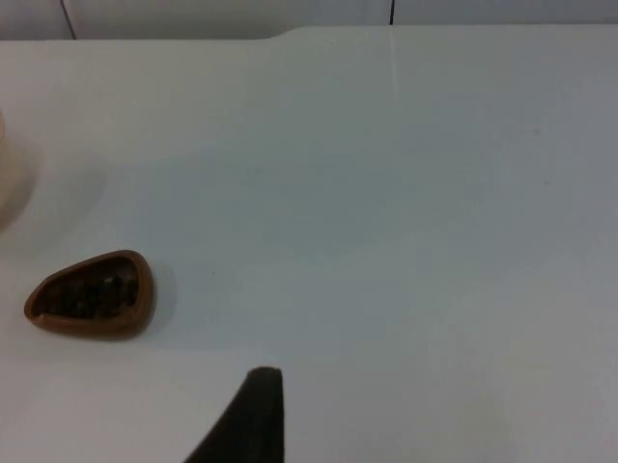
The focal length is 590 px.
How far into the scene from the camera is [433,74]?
661 mm

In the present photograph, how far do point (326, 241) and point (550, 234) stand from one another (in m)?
0.190

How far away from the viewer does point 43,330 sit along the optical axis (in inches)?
17.86

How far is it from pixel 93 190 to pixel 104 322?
0.168 meters

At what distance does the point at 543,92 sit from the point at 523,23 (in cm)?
14.2

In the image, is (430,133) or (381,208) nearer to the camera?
(381,208)

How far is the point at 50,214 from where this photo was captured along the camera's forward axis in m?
0.533

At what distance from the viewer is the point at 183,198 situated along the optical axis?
542 millimetres

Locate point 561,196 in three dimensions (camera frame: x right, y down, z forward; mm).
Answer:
(228, -47, 533)

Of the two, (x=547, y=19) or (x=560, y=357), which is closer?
(x=560, y=357)

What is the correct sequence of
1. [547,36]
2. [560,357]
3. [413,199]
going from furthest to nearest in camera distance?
[547,36] > [413,199] > [560,357]

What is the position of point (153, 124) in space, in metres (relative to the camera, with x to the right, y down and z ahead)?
(-0.160, -0.128, 0.613)

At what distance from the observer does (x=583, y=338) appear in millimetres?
438

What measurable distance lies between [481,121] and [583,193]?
128mm

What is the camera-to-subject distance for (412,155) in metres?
0.573

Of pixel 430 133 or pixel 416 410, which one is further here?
pixel 430 133

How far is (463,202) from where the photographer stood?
0.532 metres

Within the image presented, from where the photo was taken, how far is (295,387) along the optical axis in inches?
16.43

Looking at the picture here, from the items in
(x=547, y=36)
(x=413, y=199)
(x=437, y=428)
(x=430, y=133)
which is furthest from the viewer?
(x=547, y=36)

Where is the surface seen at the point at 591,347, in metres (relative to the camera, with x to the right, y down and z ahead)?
(0.206, 0.073, 0.433)

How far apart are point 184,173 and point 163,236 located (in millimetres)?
81

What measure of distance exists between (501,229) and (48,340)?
0.377 m

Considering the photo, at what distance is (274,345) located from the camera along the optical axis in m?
0.440
